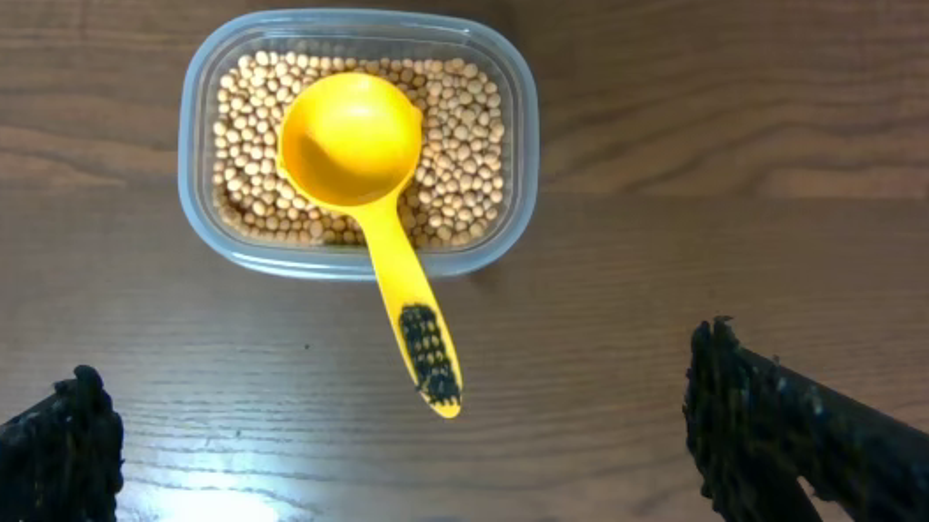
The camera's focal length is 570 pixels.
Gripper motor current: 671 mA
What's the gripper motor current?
The gripper motor current is 671 mA.
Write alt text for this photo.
A yellow scoop rests on a clear container of small, round, beige beans on a brown wooden surface.
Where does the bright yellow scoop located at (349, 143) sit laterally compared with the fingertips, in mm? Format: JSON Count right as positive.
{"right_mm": -15}
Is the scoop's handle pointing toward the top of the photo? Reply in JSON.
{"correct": false, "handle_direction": "toward the bottom of the photo"}
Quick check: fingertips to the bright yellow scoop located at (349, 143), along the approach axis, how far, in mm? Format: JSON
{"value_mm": 184}
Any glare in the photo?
Yes, at the bottom left.
